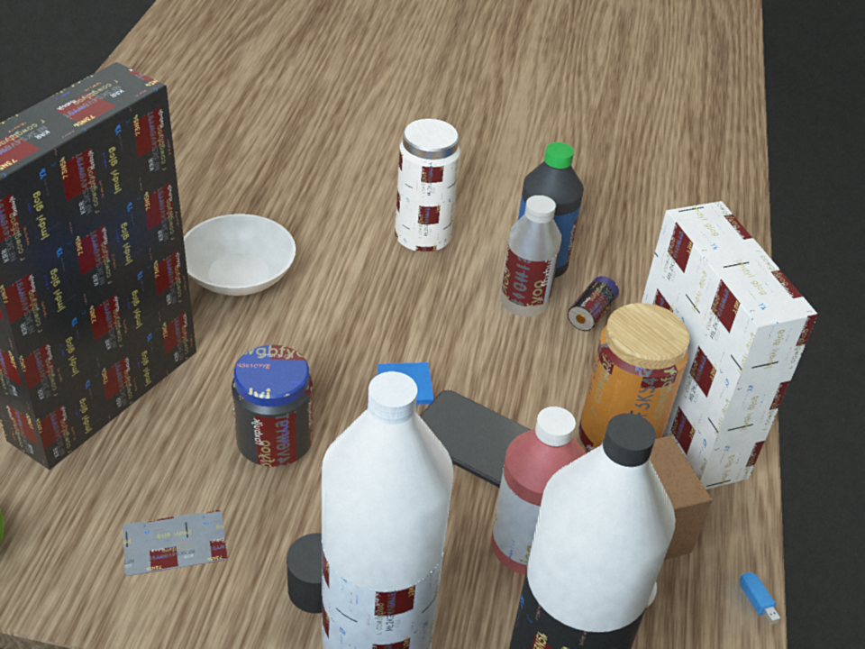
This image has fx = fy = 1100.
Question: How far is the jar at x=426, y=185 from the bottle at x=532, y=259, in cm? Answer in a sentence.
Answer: They're about 14.7 centimetres apart.

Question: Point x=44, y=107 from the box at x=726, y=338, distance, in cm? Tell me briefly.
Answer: Estimated: 59.3 centimetres.

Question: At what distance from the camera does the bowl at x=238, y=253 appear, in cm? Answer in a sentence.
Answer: The bowl at x=238, y=253 sits about 123.7 centimetres away.

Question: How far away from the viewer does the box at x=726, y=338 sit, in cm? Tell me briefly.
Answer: 93.7 centimetres or so.

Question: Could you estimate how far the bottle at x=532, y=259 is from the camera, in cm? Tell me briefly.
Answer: 114.3 centimetres, roughly.

